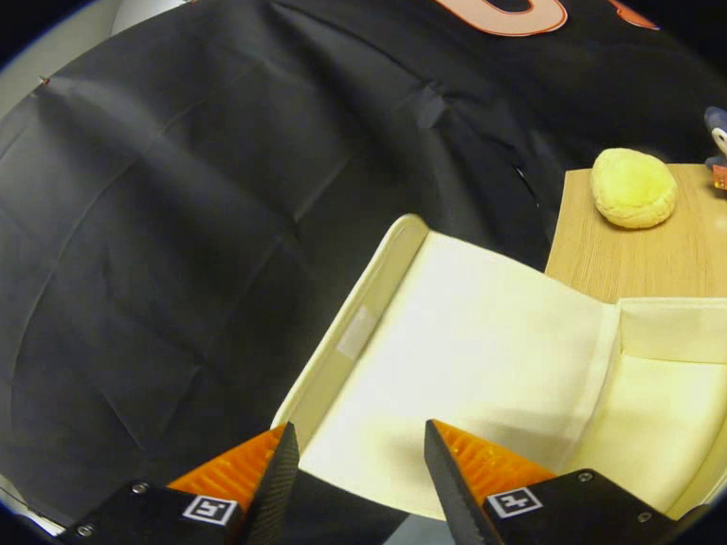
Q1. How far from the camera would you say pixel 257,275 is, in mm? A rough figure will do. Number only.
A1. 577

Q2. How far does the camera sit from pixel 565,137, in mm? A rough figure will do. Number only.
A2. 677

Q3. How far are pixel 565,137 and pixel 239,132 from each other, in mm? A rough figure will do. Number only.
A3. 854

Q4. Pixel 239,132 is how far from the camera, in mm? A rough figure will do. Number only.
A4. 573

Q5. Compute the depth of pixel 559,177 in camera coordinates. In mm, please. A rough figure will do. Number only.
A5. 787

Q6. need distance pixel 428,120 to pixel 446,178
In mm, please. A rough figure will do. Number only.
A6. 192

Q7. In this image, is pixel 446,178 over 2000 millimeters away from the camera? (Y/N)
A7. N

